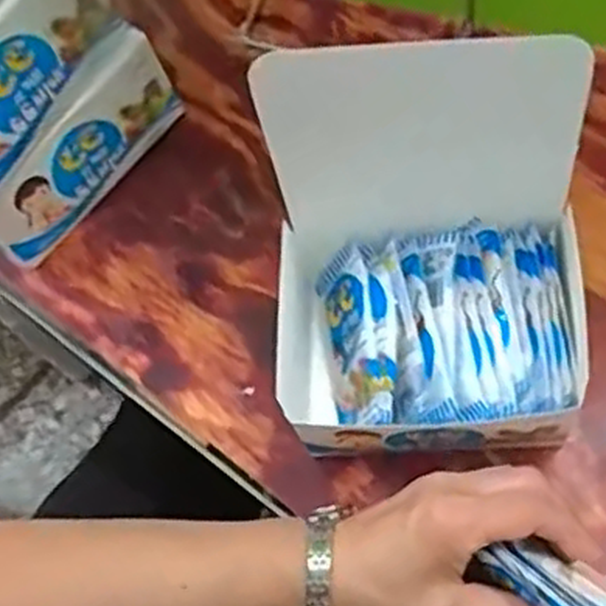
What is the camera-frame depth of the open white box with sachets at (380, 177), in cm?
41.0
